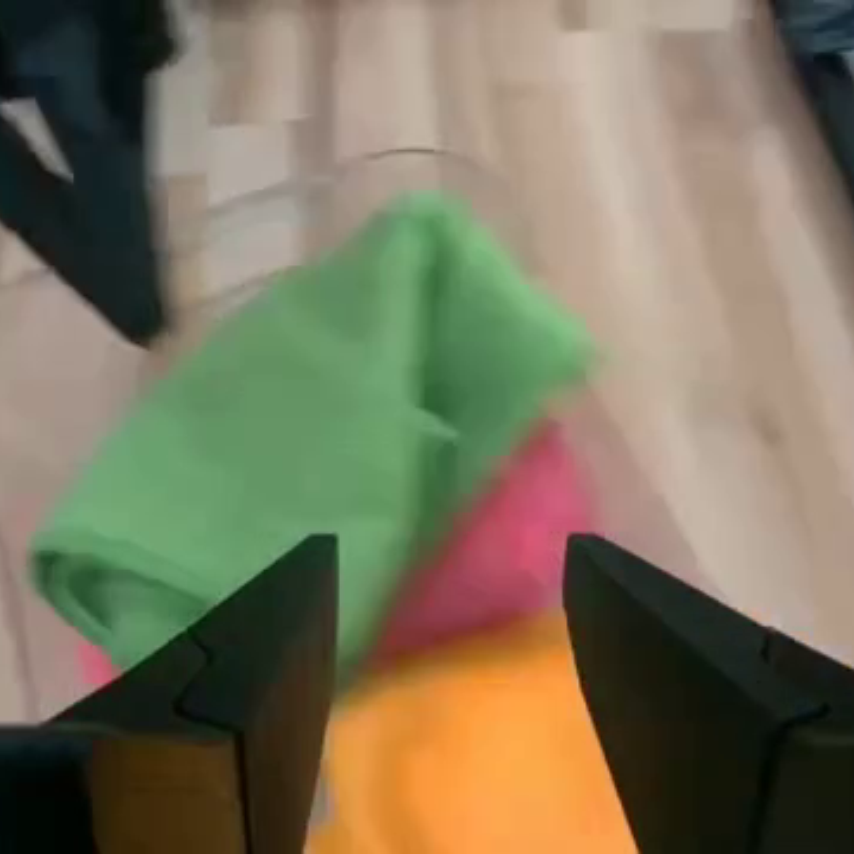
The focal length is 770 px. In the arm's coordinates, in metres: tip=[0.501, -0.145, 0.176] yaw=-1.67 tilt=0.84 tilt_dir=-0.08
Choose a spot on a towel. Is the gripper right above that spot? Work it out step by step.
Towel: at (335, 423)
Going straight down, the gripper lands at: (436, 721)
Offset right in the picture ≈ -0.026 m
Offset up in the picture ≈ 0.058 m
Picture right, in the arm's axes = (cos(yaw), sin(yaw)) = (cos(-1.67), sin(-1.67)) = (-0.099, -0.995)
Picture up, in the arm's axes = (-sin(yaw), cos(yaw)) = (0.995, -0.099)
Move = offset right * picture right + offset up * picture up = -0.026 * (-0.099, -0.995) + 0.058 * (0.995, -0.099) = (0.060, 0.020) m
Target = tip + move = (0.501, -0.145) + (0.060, 0.020) = (0.561, -0.125) m
Distance to move = sqrt(0.060^2 + 0.020^2) = 0.063 m
Lined up (within 0.02 m)? 0.063 >= 0.02, so no
